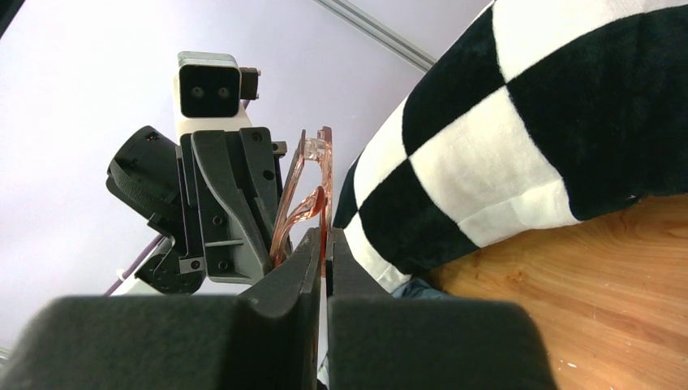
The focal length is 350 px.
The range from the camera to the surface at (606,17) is 11.3 inches.
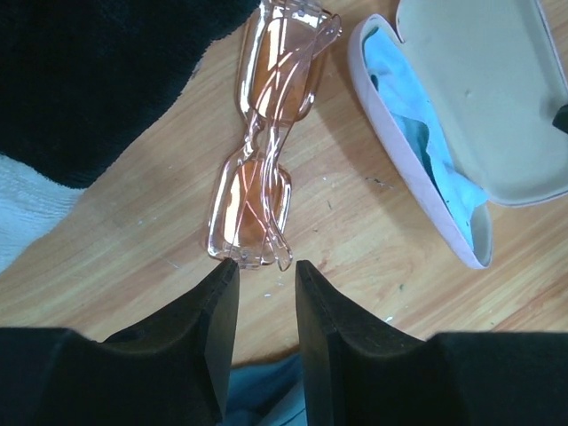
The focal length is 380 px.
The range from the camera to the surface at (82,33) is 3.9 inches.
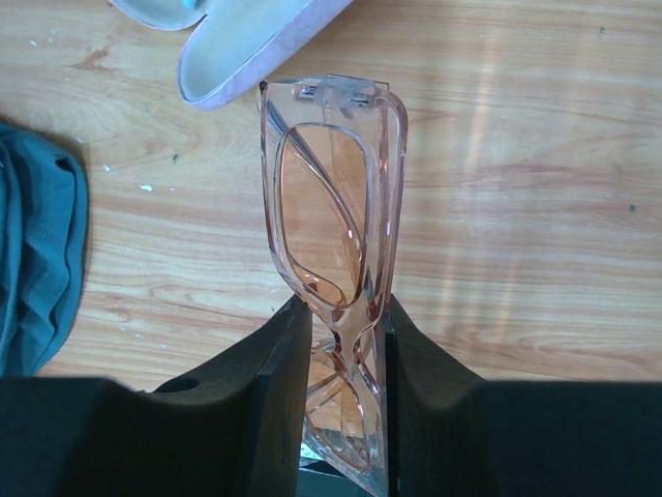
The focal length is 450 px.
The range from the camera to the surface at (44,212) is 10.6 inches.
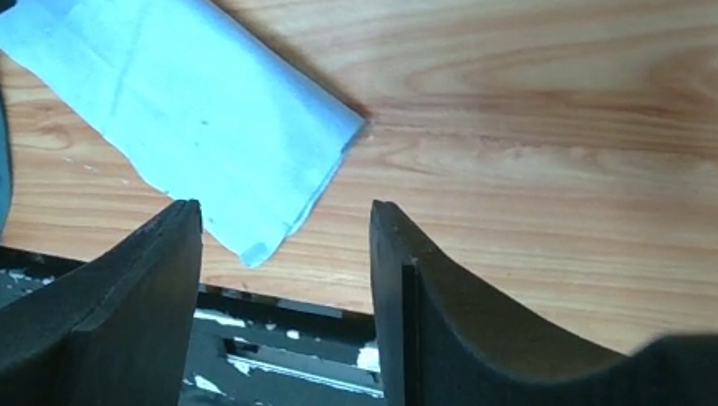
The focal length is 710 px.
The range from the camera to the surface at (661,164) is 6.1 inches.
